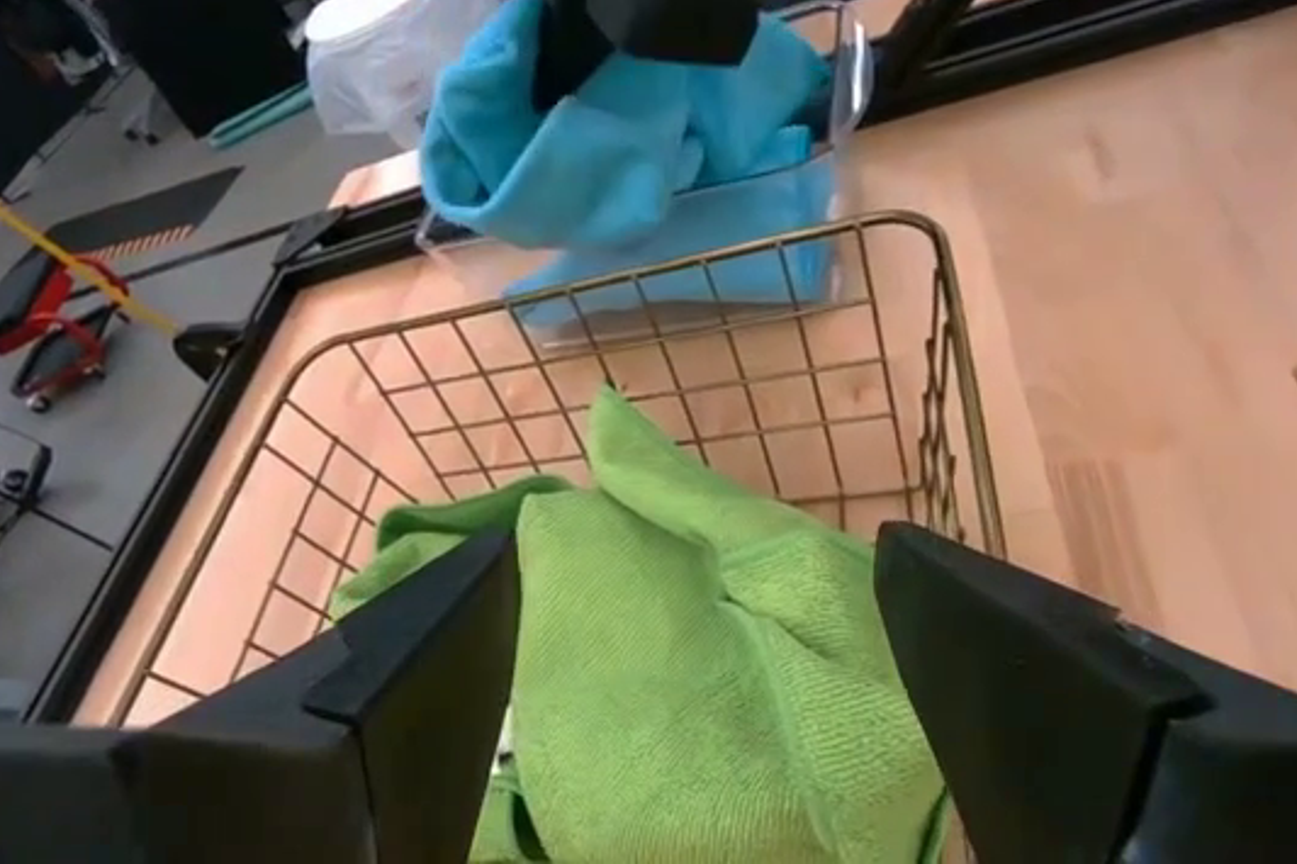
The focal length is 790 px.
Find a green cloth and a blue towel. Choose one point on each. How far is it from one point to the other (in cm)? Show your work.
Green cloth: pixel (721, 738), depth ≈ 24.8 cm
Blue towel: pixel (563, 178), depth ≈ 34.3 cm
Offset across the image ≈ 21.4 cm
Depth offset = 34.3 - 24.8 = 9.5 cm
Distance = √(offset across the image² + depth offset²) = √(21.4² + 9.5²) = 23.4 cm
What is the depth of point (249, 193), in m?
3.438
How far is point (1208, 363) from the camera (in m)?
0.324
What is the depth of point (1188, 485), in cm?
29.7
